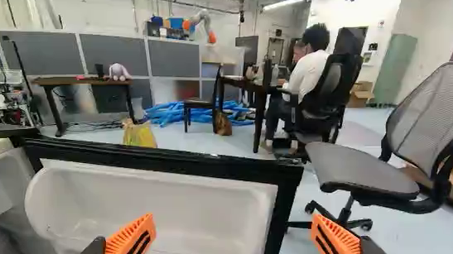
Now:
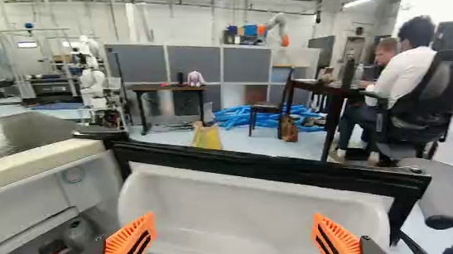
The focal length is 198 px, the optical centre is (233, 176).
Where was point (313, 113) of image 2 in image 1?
[244, 108]
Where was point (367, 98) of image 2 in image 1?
[283, 94]
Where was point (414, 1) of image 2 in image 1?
[319, 8]
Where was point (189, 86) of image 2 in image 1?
[111, 80]
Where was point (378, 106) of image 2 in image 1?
[291, 101]
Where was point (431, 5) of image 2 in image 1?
[334, 12]
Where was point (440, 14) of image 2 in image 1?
[341, 20]
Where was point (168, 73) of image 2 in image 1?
[84, 64]
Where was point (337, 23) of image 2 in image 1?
[259, 24]
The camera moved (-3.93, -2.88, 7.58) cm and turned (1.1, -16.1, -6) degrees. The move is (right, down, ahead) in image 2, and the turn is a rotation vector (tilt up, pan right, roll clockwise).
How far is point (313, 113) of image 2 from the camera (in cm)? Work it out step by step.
Match in image 1: (244, 108)
Lens distortion: small
Corrected for the turn = (244, 108) rotated by (-1.1, 16.1, 6) degrees = (309, 113)
Shift in x = 309 − 313 = -4 px, too small to triangulate
Depth ≈ 357.1 cm
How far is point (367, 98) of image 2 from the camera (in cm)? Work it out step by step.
Match in image 1: (283, 94)
Lens distortion: small
Corrected for the turn = (283, 94) rotated by (-1.1, 16.1, 6) degrees = (357, 98)
Shift in x = 357 − 367 = -10 px
Pixels from centre = 357 − 233 = 124 px
Depth = (focal length × move right − pixels from centre × move ahead) / shift = (198 × (-3.93) − 124 × 7.58) / (-10) = (-778.14 − 939.92) / (-10) = -1718.06 / (-10) = 171.8 cm
